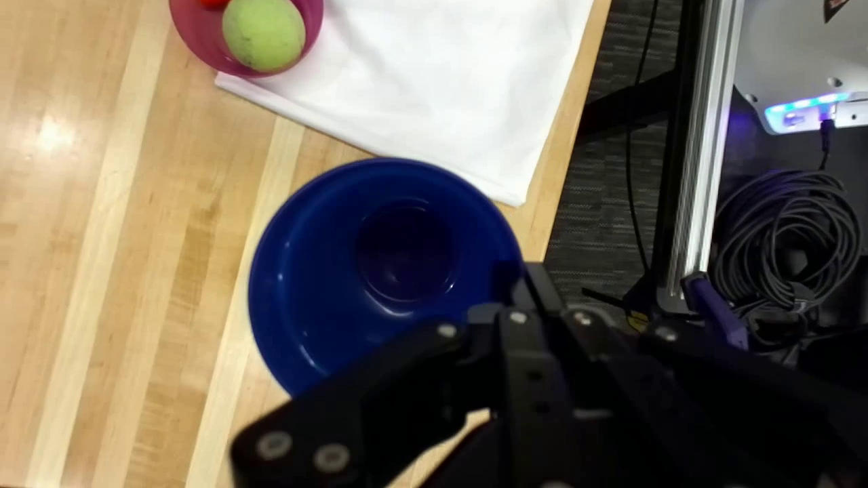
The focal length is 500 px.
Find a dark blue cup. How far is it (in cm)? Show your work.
Location: (305, 271)
Edge pixels: (249, 310), (492, 204)
Span in pixels = √((492 − 249)² + (310 − 204)²) = 265 px
True span ≈ 9.6 cm
Distance = focal length × true span / span in pixels = 500 × 9.6 / 265 = 18.1 cm
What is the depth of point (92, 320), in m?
0.445
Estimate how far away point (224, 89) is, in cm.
44.3
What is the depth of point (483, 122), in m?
0.482
